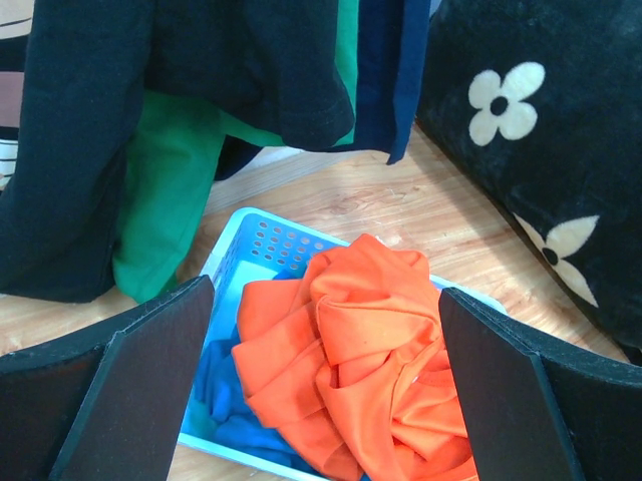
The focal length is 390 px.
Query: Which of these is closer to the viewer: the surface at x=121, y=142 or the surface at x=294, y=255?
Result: The surface at x=121, y=142
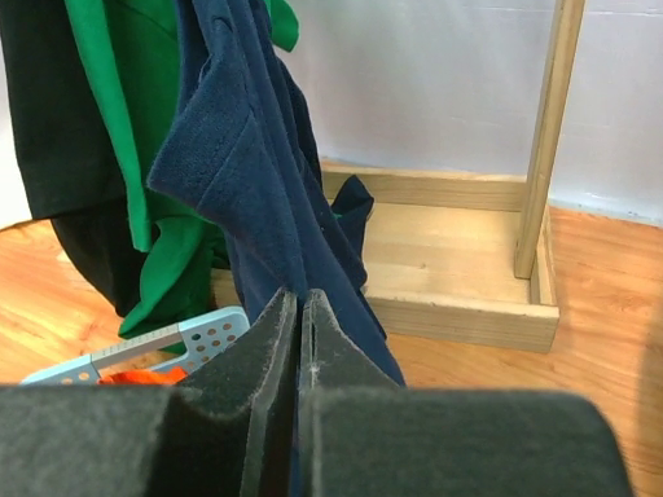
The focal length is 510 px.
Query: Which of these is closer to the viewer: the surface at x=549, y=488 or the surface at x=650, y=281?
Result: The surface at x=549, y=488
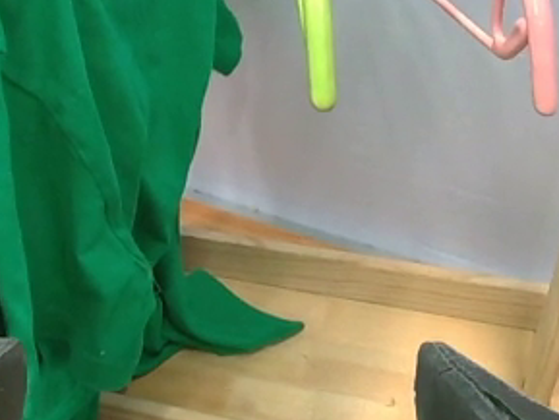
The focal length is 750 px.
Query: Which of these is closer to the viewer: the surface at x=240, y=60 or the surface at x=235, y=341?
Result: The surface at x=235, y=341
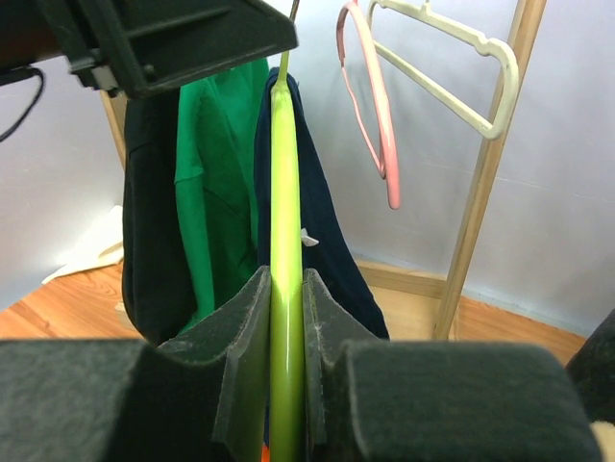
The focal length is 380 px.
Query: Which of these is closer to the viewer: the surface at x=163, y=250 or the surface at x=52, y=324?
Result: The surface at x=163, y=250
